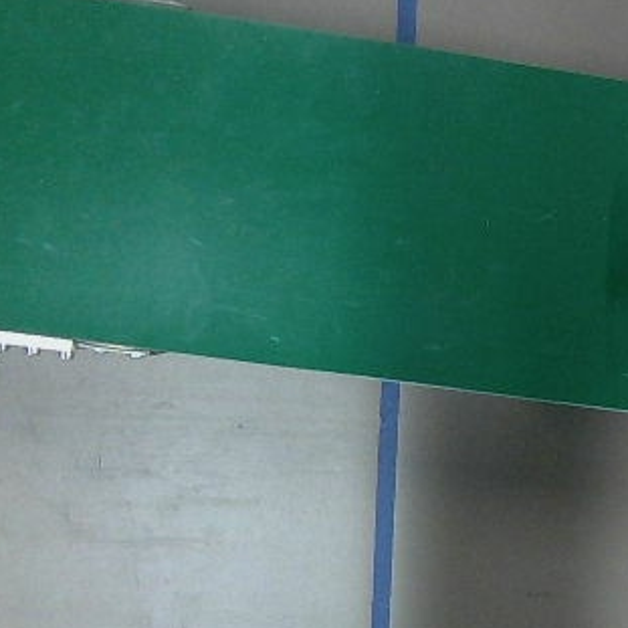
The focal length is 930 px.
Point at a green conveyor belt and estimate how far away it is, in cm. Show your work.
Position in the image: (146, 176)
Edge pixels: (488, 391), (531, 67)
Size in the image = √((531 - 488)² + (391 - 67)²) = 327 px
Real size ≈ 14.9 cm
Depth = focal length · real size / size in the image = 930 · 14.9 / 327 = 42.4 cm
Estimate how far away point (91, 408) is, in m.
0.493
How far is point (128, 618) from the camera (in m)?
0.506
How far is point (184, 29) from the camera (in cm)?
41.0
